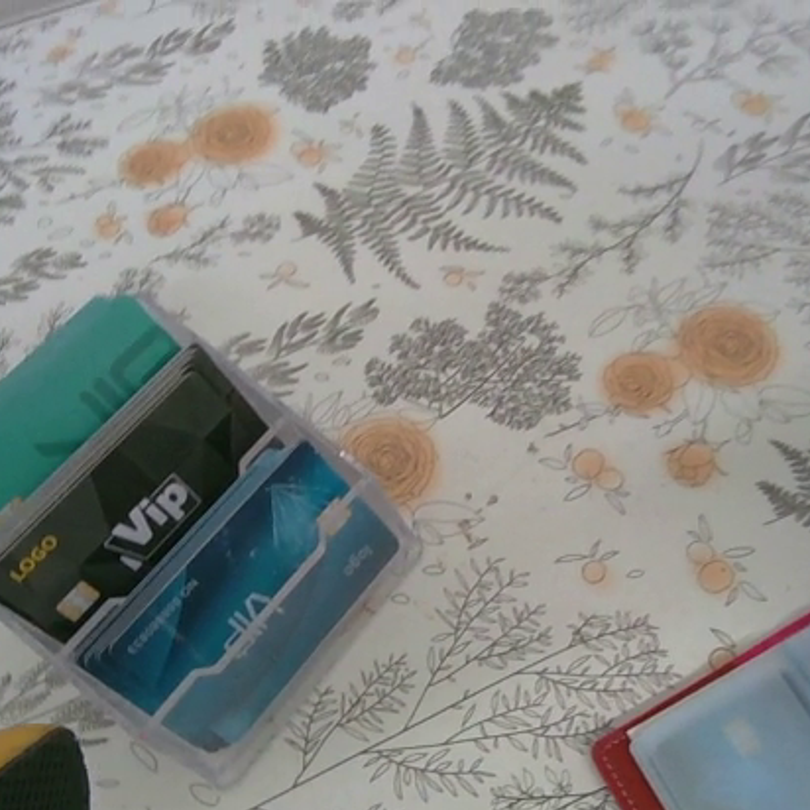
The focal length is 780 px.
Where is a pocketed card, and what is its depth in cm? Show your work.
Location: (81, 555)
Edges: (20, 613), (235, 391)
Size in the image = sqrt((235 - 20)**2 + (613 - 391)**2) = 309 px
Actual size ~ 9.2 cm
Depth = focal length * actual size / size in the image = 780 * 9.2 / 309 = 23.2 cm
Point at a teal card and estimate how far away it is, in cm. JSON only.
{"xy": [28, 423], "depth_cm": 23.6}
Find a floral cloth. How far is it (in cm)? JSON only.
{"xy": [675, 295], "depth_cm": 32.5}
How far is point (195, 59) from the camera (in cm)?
39.8
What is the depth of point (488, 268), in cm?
33.5
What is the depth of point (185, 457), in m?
0.246
